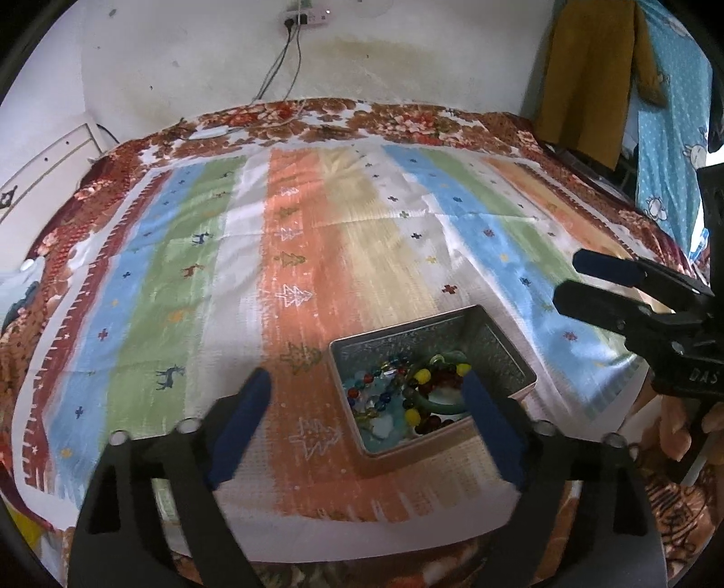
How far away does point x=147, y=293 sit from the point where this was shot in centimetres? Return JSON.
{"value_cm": 29.0}
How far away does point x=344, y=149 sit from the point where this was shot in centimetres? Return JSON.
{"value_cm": 66.4}
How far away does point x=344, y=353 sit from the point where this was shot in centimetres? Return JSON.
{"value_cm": 20.9}
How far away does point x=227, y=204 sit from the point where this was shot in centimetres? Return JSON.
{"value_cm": 44.9}
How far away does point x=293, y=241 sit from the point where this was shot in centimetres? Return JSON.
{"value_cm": 38.6}
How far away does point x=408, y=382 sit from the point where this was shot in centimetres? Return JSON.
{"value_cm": 22.7}
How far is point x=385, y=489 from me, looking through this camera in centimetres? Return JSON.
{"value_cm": 17.7}
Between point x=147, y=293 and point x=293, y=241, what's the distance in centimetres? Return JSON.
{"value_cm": 22.6}
